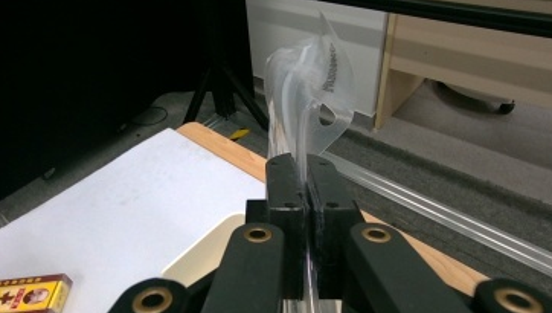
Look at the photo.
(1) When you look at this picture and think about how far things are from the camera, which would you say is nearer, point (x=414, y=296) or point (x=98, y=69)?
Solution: I'd say point (x=414, y=296).
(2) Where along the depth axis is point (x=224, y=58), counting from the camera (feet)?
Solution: Estimated at 5.1 feet.
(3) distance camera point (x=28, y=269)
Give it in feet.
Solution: Roughly 1.6 feet.
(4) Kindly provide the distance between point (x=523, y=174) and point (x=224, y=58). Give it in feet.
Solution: They're about 4.5 feet apart.
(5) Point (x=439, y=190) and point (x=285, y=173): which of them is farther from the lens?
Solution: Farther: point (x=439, y=190)
